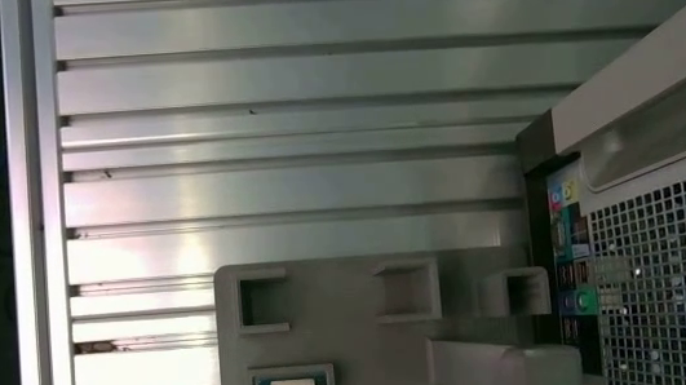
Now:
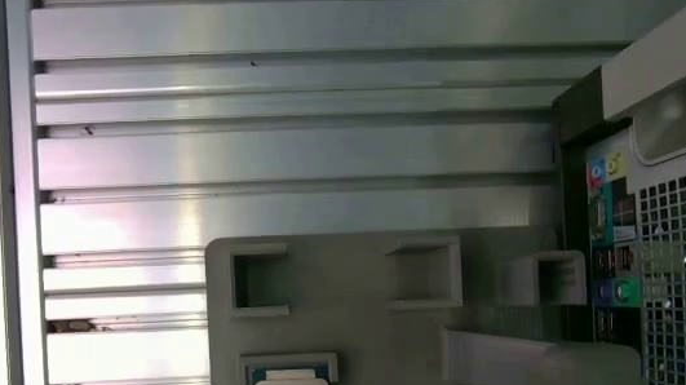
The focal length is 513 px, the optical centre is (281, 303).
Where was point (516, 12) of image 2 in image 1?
[480, 60]
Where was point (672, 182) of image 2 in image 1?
[614, 206]
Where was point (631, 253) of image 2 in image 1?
[587, 268]
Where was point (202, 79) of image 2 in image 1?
[207, 127]
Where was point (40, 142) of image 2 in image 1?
[66, 186]
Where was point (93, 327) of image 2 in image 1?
[115, 348]
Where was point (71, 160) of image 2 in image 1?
[93, 201]
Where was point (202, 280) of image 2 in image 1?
[211, 303]
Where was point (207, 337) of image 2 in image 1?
[217, 354]
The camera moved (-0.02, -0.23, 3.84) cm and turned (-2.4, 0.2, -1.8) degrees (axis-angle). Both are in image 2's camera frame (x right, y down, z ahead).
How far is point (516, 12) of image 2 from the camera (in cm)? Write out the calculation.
Match in image 1: (480, 60)
Lens distortion: small
With the camera's turn undone = (480, 60) rotated by (2.4, -0.2, 1.8) degrees = (490, 40)
Shift in y = 40 - 12 = 28 px
Pixels from centre = 40 - 303 = -263 px
Depth = (focal length · move down - pixels from centre · move ahead) / shift = (513 · (-0.23) - (-263) · 3.84) / 28 = (-117.99 - (-1009.92)) / 28 = 891.93 / 28 = 31.9 cm
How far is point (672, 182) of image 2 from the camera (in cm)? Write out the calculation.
Match in image 1: (614, 206)
Lens distortion: small
With the camera's turn undone = (614, 206) rotated by (2.4, -0.2, 1.8) degrees = (617, 194)
Shift in x = 617 - 672 = -55 px
Pixels from centre = 617 - 281 = 336 px
Depth = (focal length · move right - pixels from centre · move ahead) / shift = (513 · (-0.02) - 336 · 3.84) / (-55) = (-10.26 - 1290.24) / (-55) = -1300.5 / (-55) = 23.6 cm
